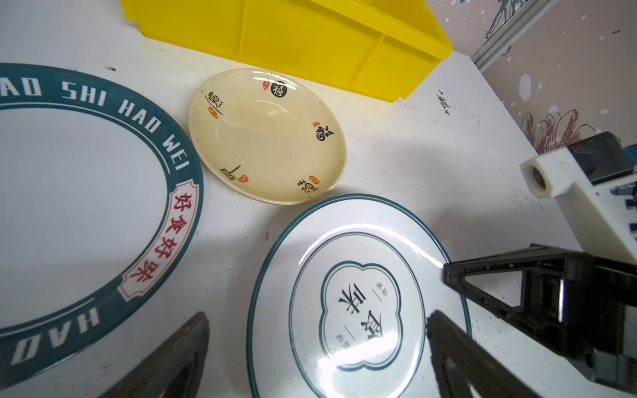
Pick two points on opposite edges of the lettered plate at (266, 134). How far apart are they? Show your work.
Physical size ≈ 14.9 cm
Edges: (193, 98), (341, 175)
Size in pixels = √((341 − 193)² + (175 − 98)²) = 167 px
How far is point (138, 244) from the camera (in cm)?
14.3
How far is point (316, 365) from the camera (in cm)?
15.1
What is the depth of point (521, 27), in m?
0.593
